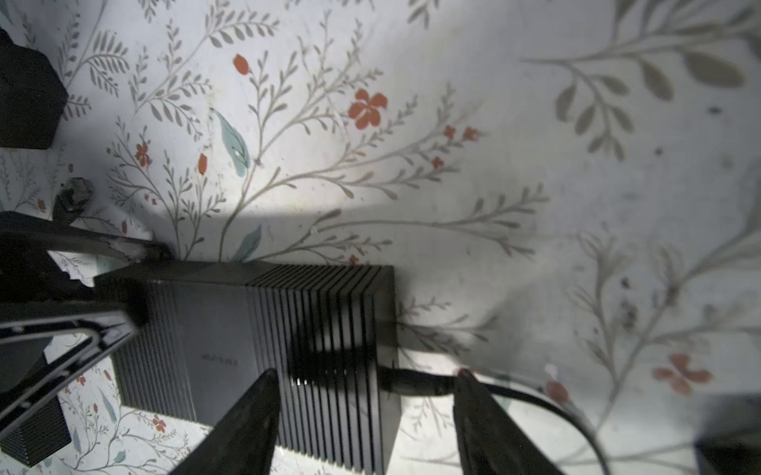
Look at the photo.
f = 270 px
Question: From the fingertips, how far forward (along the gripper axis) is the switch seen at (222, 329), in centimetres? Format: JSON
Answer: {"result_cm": 2.1}

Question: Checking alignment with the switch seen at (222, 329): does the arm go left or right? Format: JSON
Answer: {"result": "left"}

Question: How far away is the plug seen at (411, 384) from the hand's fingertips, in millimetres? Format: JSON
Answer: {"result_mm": 23}

